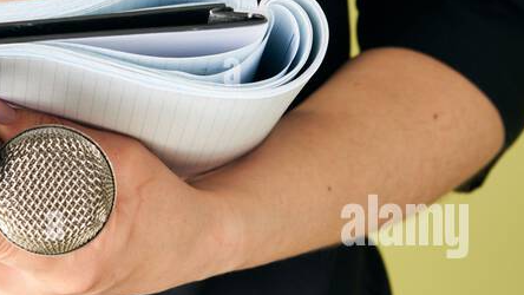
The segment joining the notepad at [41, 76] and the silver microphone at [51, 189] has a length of 5.5 centimetres.
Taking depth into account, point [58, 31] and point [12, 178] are 6.4 centimetres apart.
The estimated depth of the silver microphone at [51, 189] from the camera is 66.6 centimetres.
